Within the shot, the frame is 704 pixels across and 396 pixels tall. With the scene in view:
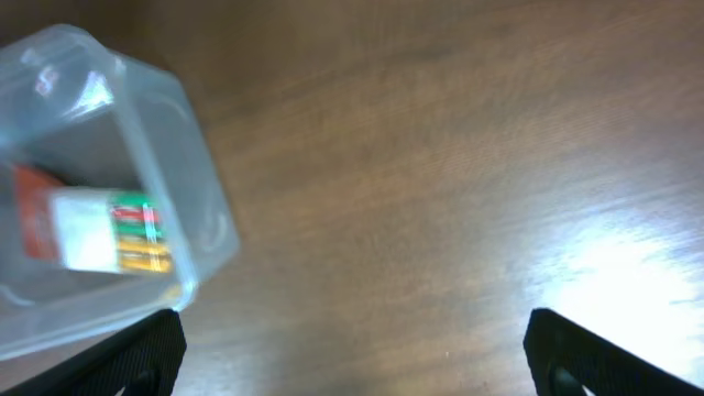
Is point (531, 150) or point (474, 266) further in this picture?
point (474, 266)

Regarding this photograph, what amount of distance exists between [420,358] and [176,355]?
27.1cm

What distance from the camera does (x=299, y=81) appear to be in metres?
0.29

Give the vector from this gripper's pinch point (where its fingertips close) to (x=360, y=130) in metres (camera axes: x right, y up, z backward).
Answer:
(0.010, 0.089, -0.199)

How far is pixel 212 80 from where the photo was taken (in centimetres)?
30.5

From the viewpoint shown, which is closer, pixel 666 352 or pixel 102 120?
pixel 666 352

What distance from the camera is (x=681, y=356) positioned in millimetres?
285

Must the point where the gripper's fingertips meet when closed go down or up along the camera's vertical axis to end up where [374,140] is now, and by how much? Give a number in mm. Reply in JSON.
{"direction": "up", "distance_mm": 81}

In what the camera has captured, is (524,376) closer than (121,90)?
No

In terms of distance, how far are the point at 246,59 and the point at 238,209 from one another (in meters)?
0.13

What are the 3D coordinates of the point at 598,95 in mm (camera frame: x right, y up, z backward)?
(186, 76, -263)

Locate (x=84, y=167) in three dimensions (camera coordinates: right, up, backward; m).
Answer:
(-0.253, 0.028, -0.338)

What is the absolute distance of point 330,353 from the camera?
0.33 m

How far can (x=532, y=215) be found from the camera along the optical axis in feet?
0.93

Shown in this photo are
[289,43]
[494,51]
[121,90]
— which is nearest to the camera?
[121,90]

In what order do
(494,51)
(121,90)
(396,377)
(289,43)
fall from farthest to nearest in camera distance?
(396,377)
(289,43)
(494,51)
(121,90)

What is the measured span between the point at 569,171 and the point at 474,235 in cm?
8.7

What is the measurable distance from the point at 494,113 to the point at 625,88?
0.09 m

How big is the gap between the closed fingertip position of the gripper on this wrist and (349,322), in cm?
24.3

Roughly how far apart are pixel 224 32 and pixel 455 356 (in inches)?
13.51

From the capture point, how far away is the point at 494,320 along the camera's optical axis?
30.3 cm

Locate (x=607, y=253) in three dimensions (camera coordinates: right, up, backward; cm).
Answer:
(20.5, -4.5, -28.0)

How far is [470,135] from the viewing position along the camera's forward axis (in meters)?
0.28

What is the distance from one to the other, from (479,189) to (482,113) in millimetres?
60

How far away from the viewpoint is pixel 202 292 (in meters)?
0.34

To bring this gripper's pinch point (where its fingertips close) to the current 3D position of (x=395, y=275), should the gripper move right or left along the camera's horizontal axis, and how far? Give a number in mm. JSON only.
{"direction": "right", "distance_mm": 41}

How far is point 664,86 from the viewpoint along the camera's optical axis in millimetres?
256
